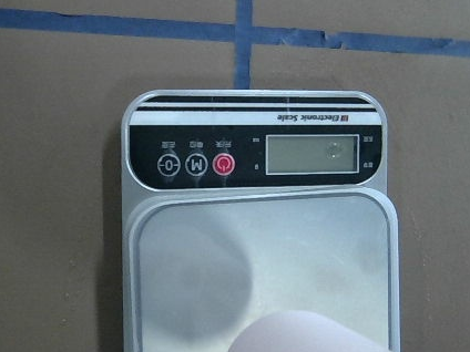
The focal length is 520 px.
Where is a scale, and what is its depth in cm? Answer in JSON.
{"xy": [257, 214], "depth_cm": 26.2}
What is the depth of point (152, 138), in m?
0.264
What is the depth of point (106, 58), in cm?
27.7
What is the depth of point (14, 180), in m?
0.271
